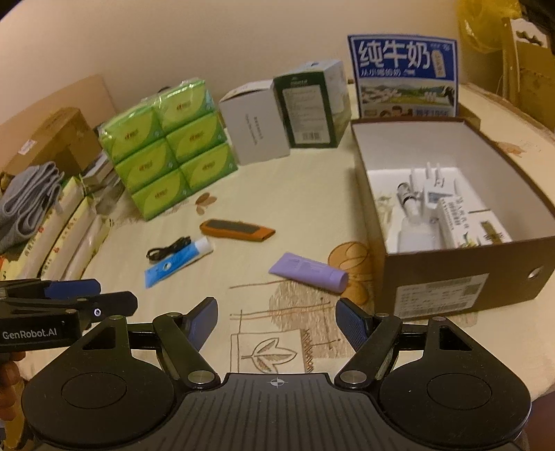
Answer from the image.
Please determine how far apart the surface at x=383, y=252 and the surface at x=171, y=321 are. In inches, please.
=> 7.1 inches
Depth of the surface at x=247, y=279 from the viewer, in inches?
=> 14.6 inches
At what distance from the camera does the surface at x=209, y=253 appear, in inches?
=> 17.0 inches
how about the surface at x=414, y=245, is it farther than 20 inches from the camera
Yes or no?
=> no
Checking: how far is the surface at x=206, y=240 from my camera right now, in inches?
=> 16.6 inches
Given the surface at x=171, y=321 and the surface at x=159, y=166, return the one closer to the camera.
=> the surface at x=171, y=321
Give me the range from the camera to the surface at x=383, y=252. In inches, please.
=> 8.3 inches
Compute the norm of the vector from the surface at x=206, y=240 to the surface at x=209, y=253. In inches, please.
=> 0.9 inches
